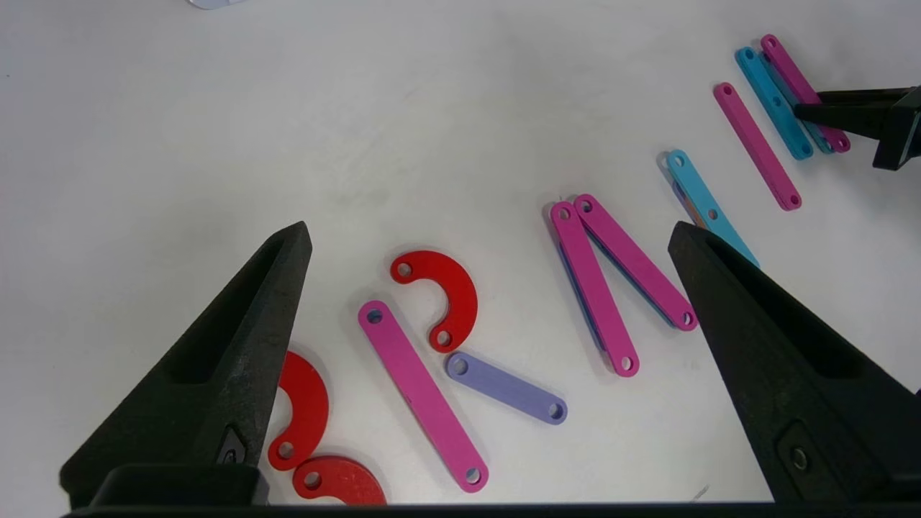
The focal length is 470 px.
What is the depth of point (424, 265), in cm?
30.3
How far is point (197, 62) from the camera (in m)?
0.301
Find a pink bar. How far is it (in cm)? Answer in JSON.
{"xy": [439, 423], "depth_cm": 27.7}
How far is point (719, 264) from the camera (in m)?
0.103
